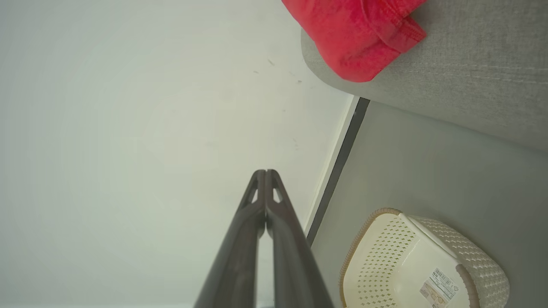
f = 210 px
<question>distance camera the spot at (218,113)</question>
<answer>around 23.0 inches</answer>
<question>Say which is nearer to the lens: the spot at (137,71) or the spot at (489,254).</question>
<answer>the spot at (489,254)</answer>
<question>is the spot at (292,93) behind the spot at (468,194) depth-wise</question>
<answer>yes</answer>
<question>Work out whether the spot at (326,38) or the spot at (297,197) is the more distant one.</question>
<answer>the spot at (297,197)</answer>
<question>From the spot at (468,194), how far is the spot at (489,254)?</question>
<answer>around 4.4 inches</answer>
